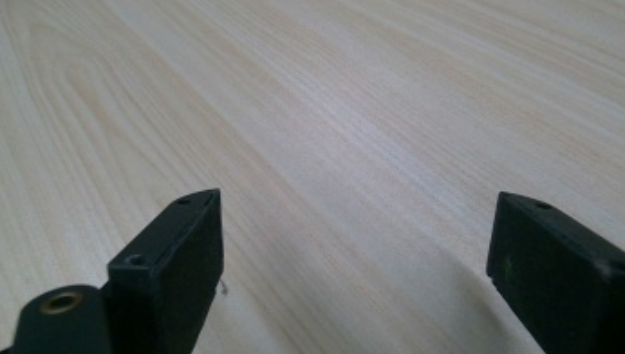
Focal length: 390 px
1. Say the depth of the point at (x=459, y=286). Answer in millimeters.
112 millimeters or so.
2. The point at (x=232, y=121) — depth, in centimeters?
It's roughly 16 centimeters from the lens.
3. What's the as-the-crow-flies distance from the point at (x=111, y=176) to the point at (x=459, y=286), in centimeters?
Looks like 13 centimeters.
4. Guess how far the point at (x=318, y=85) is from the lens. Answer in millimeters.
Depth: 161 millimeters.
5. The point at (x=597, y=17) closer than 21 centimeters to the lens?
Yes.
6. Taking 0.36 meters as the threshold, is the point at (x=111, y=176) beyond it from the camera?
No.
